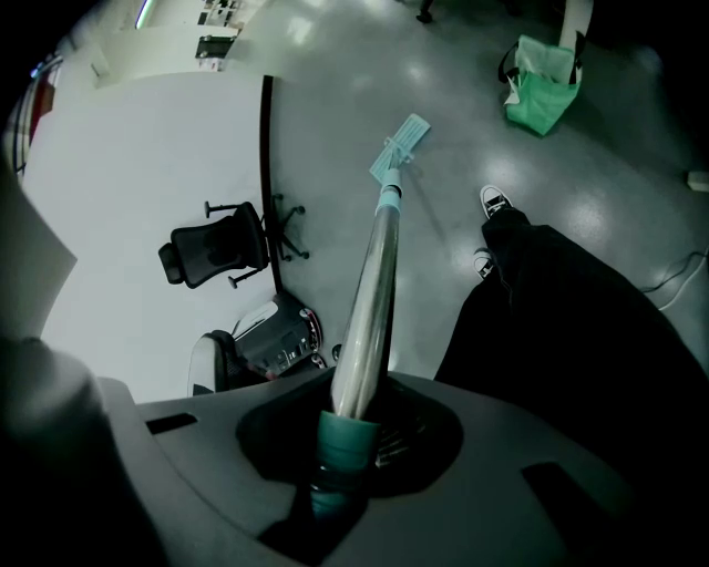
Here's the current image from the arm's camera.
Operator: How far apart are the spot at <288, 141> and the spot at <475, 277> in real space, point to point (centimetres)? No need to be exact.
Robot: approx. 160 cm
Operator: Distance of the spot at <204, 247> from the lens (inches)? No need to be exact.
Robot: approx. 44 in
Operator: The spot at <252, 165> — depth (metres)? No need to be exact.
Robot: approx. 1.22 m
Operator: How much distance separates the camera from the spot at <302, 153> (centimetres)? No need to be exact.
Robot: approx. 102 cm
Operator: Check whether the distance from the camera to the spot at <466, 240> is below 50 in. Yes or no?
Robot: yes
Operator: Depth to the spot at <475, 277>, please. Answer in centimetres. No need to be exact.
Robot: approx. 63 cm
